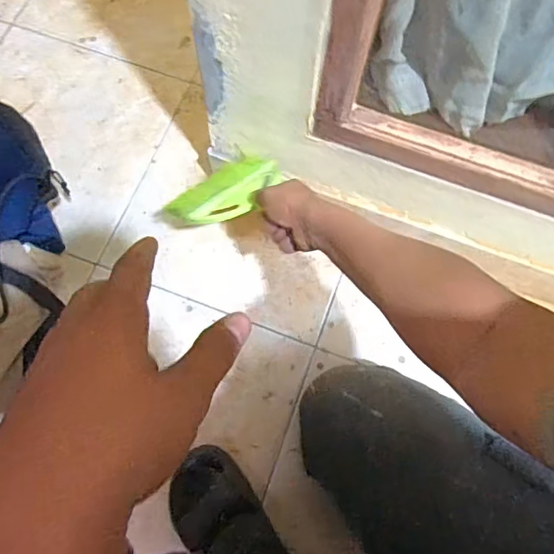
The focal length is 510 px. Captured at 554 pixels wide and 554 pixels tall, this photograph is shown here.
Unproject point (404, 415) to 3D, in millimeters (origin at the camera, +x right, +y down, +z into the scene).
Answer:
(149, 162, 603)

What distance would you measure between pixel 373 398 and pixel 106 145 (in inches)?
26.69

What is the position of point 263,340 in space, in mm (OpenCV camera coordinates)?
(-24, 104, 840)

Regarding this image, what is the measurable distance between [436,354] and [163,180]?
67.6 centimetres

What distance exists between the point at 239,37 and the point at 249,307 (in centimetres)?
43.8

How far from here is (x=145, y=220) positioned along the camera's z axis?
0.929 m

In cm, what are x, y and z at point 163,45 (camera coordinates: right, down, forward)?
(-23.4, -47.4, 103.2)

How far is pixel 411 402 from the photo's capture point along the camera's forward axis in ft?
1.989

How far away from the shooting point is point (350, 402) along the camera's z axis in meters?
0.646

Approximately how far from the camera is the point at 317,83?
60.0 centimetres

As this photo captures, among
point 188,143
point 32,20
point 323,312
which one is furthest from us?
point 32,20

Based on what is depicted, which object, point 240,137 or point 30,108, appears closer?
point 240,137

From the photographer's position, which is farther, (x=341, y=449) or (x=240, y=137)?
(x=240, y=137)

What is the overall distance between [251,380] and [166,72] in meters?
0.630

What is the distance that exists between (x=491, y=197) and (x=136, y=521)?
26.83 inches

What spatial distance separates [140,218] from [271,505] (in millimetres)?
532

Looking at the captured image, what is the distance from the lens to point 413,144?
2.137ft

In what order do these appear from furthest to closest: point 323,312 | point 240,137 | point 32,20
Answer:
point 32,20 → point 323,312 → point 240,137

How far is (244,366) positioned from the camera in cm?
82.6

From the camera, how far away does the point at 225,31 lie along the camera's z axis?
1.880 feet

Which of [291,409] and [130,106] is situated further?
[130,106]

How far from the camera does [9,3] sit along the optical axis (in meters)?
1.095

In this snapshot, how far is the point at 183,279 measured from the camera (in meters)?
0.891
